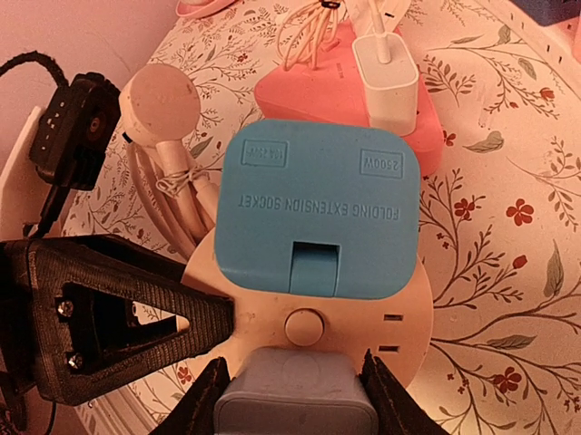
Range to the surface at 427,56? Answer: The camera is 206 mm from the surface at 427,56.
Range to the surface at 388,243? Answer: The camera is 92 mm from the surface at 388,243.
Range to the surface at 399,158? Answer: The camera is 94 mm from the surface at 399,158.
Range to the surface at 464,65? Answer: The camera is 189 mm from the surface at 464,65.
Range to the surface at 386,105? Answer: The camera is 137 mm from the surface at 386,105.
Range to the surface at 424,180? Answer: The camera is 182 mm from the surface at 424,180.
